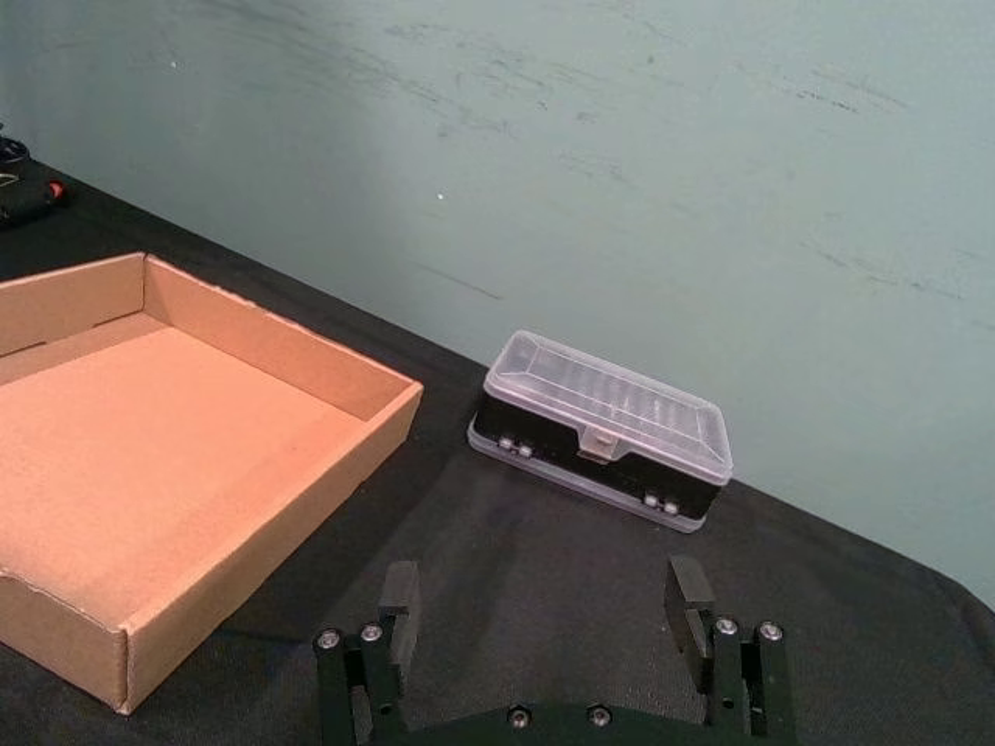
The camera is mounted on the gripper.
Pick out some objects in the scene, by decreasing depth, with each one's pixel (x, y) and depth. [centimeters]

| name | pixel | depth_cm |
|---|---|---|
| clear plastic storage box | [641, 445] | 35.5 |
| brown cardboard box | [168, 439] | 30.2 |

